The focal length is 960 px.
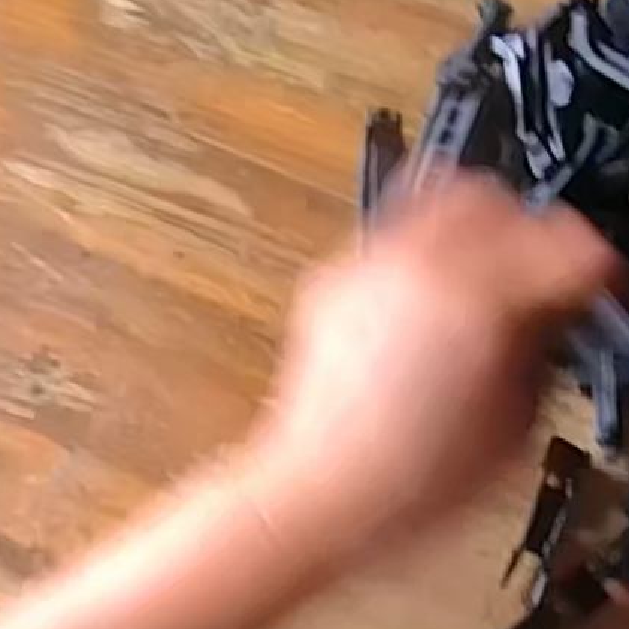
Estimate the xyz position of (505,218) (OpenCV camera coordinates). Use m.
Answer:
(0.052, -0.026, 0.256)

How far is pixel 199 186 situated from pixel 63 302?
0.070m

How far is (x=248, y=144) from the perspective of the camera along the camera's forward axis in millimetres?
393

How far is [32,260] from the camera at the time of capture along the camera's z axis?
0.368 metres

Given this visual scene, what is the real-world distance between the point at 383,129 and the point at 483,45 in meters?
0.059

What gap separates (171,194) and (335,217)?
66mm

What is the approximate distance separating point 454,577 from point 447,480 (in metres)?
0.090

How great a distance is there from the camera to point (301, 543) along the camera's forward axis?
238 millimetres

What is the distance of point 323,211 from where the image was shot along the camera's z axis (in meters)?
0.371

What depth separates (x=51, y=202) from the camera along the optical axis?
37.9 cm

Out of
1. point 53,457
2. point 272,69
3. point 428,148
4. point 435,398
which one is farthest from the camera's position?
point 272,69

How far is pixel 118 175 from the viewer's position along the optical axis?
1.265 ft

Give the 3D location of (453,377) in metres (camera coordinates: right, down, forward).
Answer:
(0.034, 0.015, 0.232)

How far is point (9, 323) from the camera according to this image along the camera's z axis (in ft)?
1.167

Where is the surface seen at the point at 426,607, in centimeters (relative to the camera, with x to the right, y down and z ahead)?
(3.6, 9.5, 30.9)

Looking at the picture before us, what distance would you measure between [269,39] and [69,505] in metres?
0.215

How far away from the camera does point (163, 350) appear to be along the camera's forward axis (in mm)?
351

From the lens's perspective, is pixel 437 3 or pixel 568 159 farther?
pixel 437 3

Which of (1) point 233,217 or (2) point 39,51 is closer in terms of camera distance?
(1) point 233,217

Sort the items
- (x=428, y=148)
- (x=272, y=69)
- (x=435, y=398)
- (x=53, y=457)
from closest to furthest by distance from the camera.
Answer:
(x=435, y=398), (x=53, y=457), (x=428, y=148), (x=272, y=69)

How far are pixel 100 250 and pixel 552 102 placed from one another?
0.616ft

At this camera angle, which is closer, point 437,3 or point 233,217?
point 233,217

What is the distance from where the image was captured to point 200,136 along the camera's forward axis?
394 millimetres
